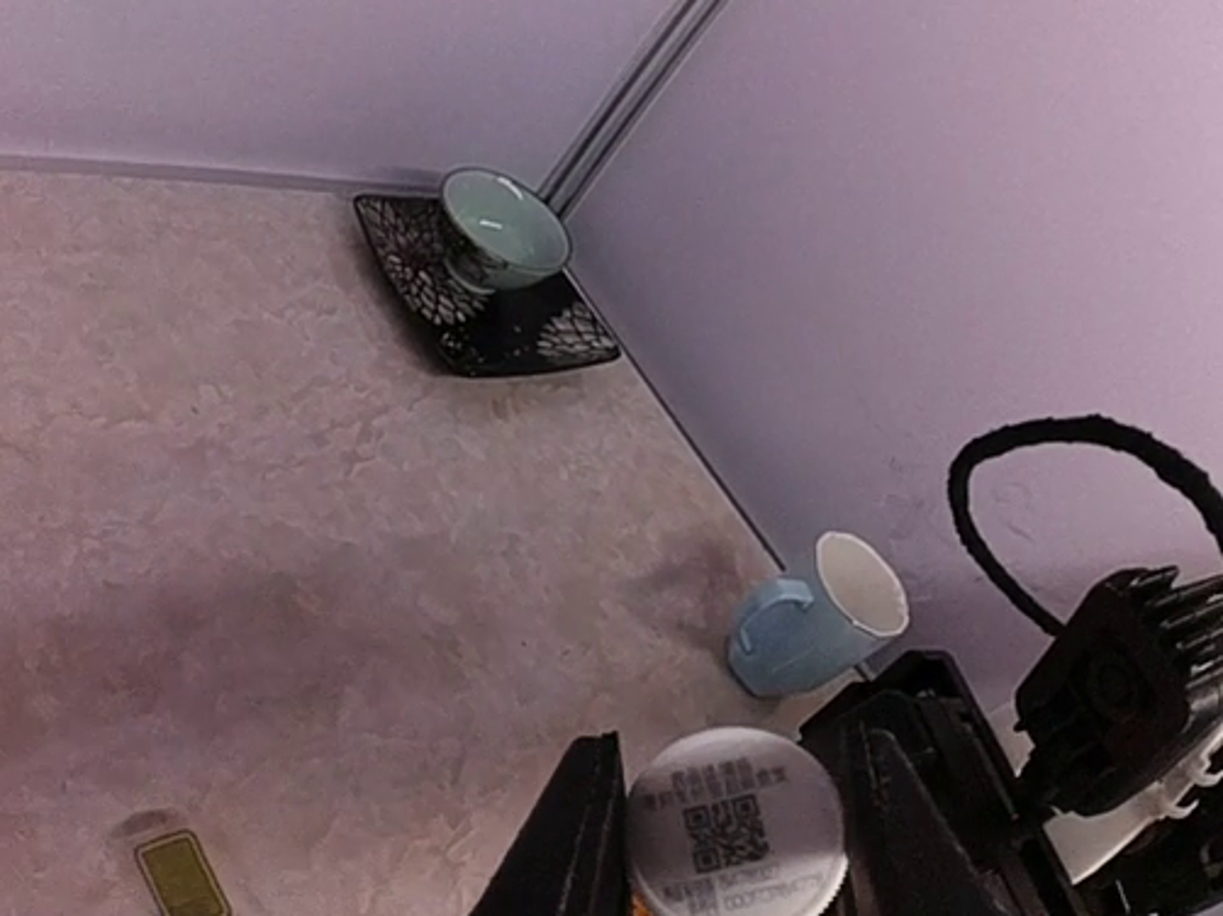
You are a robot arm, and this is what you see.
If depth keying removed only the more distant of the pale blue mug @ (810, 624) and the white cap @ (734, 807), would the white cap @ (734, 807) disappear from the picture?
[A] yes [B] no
B
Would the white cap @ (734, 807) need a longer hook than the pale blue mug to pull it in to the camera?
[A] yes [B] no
B
